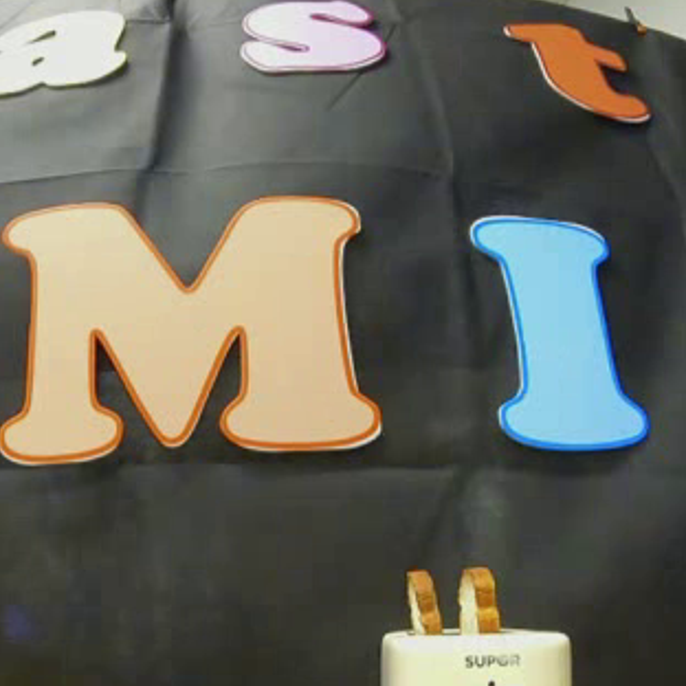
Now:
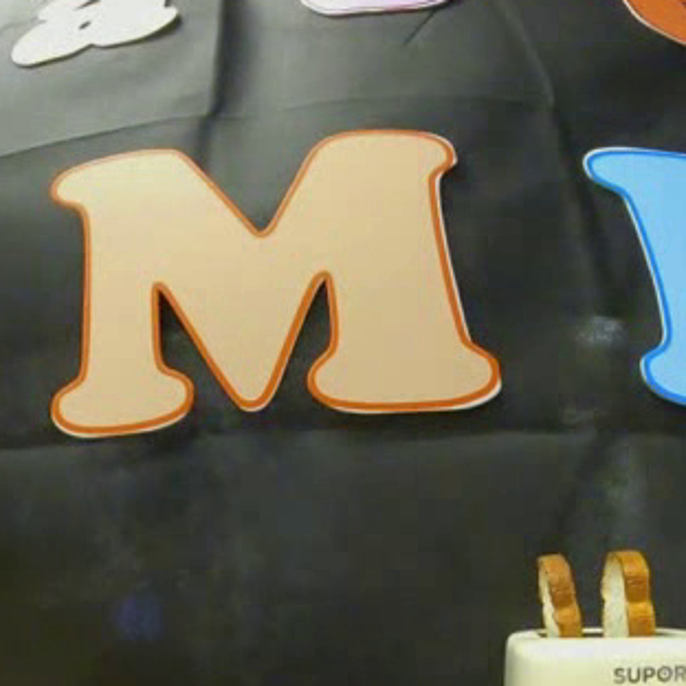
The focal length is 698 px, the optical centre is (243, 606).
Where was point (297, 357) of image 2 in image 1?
[213, 400]
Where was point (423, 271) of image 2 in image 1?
[323, 329]
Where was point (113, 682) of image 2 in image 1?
[42, 679]
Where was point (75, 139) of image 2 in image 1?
[22, 181]
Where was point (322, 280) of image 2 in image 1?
[237, 334]
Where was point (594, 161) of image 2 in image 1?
[480, 229]
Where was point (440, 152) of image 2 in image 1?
[347, 219]
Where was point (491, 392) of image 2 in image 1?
[372, 435]
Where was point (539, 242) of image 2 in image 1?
[425, 302]
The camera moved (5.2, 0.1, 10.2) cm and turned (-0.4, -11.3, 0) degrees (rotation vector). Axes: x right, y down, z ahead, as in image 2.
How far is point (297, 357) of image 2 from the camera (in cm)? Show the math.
In image 1: (213, 400)
Lens distortion: too large to triangulate
Estimated depth ≈ 54.4 cm
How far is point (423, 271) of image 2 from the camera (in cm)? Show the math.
In image 1: (323, 329)
Lens distortion: too large to triangulate
Estimated depth ≈ 51.2 cm
